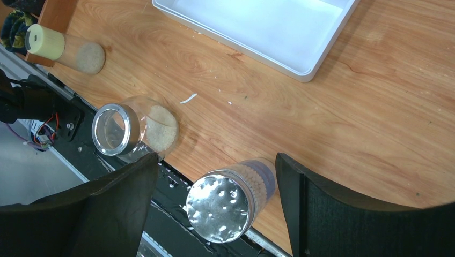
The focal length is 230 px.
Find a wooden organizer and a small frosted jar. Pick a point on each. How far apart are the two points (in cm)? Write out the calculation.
Wooden organizer: pixel (56, 15), depth ≈ 46.6 cm
Small frosted jar: pixel (74, 52), depth ≈ 39.7 cm
Difference across the image ≈ 12.9 cm
Depth difference = 46.6 − 39.7 = 6.9 cm
Total distance = √(difference across the image² + depth difference²) = √(12.9² + 6.9²) = 14.6 cm
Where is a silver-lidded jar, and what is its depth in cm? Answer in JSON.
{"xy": [229, 195], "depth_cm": 18.2}
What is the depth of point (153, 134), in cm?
31.6
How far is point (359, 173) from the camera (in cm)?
27.9
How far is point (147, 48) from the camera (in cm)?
40.8
